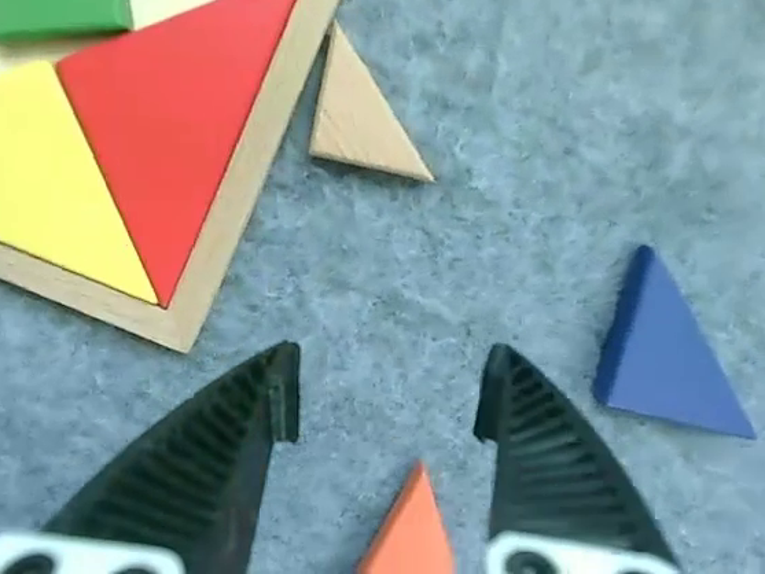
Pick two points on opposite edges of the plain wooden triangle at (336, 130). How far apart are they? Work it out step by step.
Actual size ≈ 2.3 cm
Opposite edges: (309, 147), (386, 100)
Apparent size = sqrt((386 - 309)^2 + (147 - 100)^2) = 90 px
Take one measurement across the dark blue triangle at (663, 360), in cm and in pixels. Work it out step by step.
Actual size ≈ 3.4 cm
Opposite edges: (595, 398), (704, 338)
Apparent size = sqrt((704 - 595)^2 + (398 - 338)^2) = 124 px
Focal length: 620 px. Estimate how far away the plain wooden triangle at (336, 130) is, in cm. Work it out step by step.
Depth = focal length * actual size / apparent size = 620 * 2.3 / 90 = 15.8 cm
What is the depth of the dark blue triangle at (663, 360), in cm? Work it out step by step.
Depth = focal length * actual size / apparent size = 620 * 3.4 / 124 = 17.0 cm
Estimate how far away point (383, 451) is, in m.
0.182
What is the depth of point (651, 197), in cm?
17.6
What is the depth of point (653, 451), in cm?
18.6
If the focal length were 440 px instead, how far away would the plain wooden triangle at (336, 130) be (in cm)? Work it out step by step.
Depth = focal length * actual size / apparent size = 440 * 2.3 / 90 = 11.2 cm
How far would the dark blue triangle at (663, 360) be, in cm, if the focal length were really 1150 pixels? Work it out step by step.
Depth = focal length * actual size / apparent size = 1150 * 3.4 / 124 = 31.5 cm
